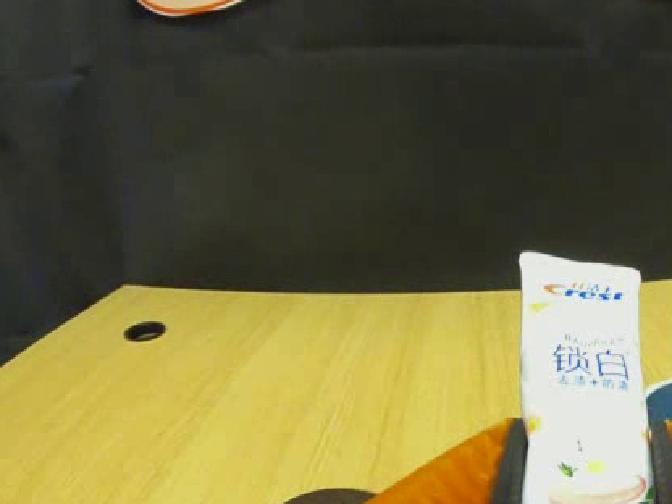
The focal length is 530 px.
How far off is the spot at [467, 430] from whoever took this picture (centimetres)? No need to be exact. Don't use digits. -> Nineteen centimetres.
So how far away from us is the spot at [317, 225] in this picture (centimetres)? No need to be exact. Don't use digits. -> Thirty centimetres.
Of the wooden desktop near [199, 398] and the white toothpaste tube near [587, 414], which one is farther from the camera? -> The wooden desktop.
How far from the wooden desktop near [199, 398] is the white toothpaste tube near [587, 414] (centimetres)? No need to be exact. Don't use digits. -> Nineteen centimetres.
